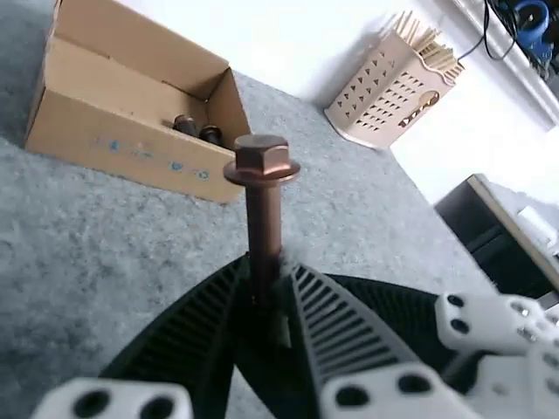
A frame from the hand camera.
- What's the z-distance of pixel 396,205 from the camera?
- 0.575 metres
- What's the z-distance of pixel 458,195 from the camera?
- 1.255 metres
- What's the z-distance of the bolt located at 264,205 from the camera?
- 0.115 metres
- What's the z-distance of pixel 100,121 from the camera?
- 0.247 metres
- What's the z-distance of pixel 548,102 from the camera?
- 0.980 metres
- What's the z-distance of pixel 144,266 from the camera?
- 0.240 metres
